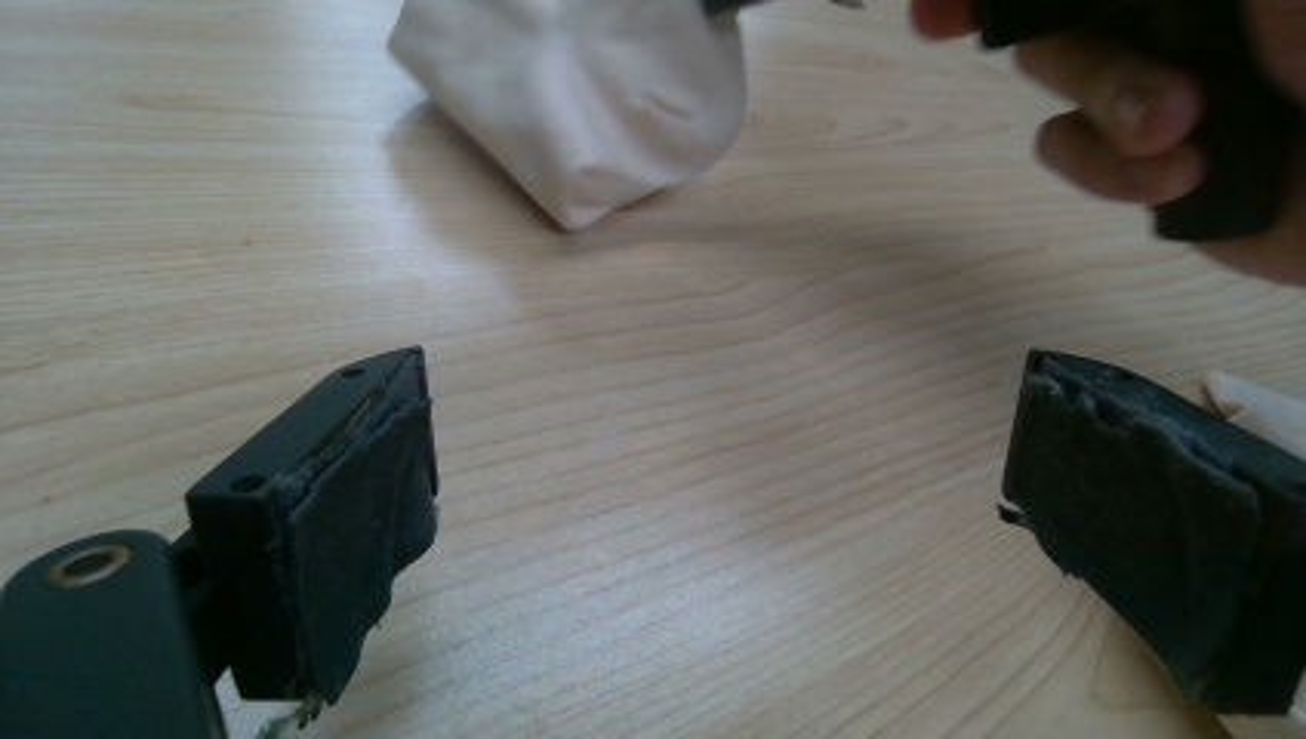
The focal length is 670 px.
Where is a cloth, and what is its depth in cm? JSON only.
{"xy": [592, 87], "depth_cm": 18.0}
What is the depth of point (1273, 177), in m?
0.150
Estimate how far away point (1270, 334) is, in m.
0.284
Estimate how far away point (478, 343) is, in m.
0.155
